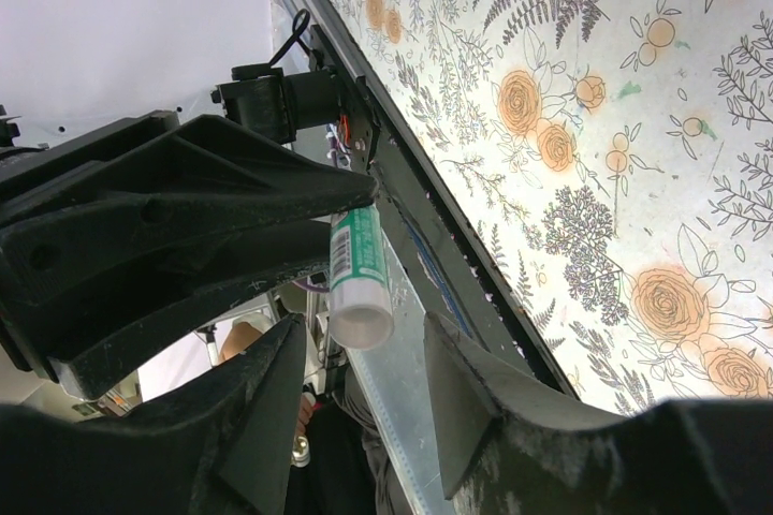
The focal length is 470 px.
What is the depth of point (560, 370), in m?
0.33
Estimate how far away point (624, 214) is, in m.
0.24
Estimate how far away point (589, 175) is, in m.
0.26
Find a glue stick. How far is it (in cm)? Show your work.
Pixel: (361, 321)
Opposite edges: (330, 282), (385, 275)
Apparent size = sqrt((385 - 330)**2 + (282 - 275)**2) = 55 px
True size ~ 1.7 cm
Distance = focal length * true size / apparent size = 470 * 1.7 / 55 = 14.5 cm
